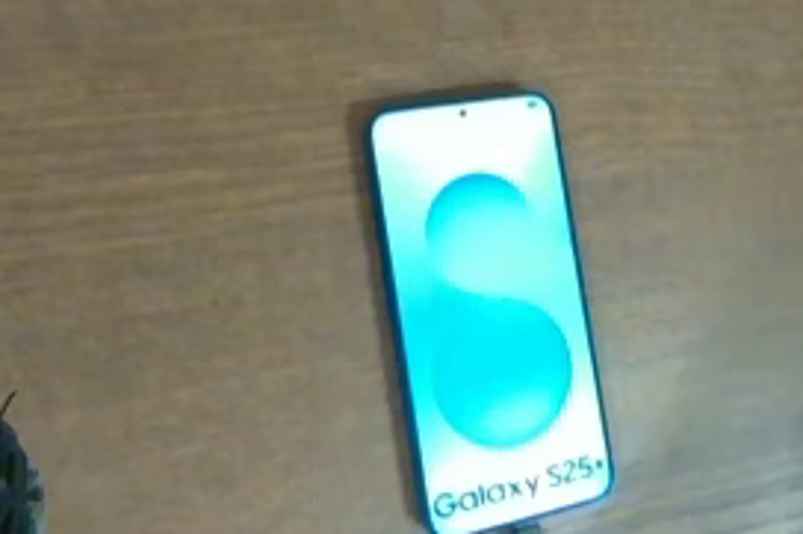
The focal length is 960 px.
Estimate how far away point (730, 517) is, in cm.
39.5
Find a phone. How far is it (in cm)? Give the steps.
Pixel: (485, 287)
Opposite edges: (456, 103), (522, 519)
Span in pixels = √((522 − 456)² + (519 − 103)²) = 421 px
Actual span ≈ 15.7 cm
Depth = focal length × actual span / span in pixels = 960 × 15.7 / 421 = 35.8 cm
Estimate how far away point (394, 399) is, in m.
0.352
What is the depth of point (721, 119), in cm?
41.9
